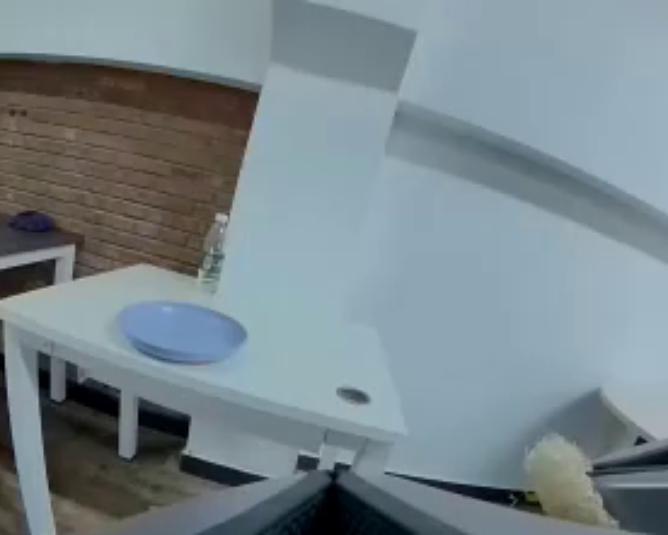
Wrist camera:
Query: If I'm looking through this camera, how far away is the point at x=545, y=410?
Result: 1.45 m
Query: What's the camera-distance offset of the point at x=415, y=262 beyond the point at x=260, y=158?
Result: 0.26 m
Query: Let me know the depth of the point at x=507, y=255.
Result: 1.36 m
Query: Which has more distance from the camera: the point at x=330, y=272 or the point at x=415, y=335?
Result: the point at x=415, y=335
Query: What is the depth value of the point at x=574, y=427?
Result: 1.47 m
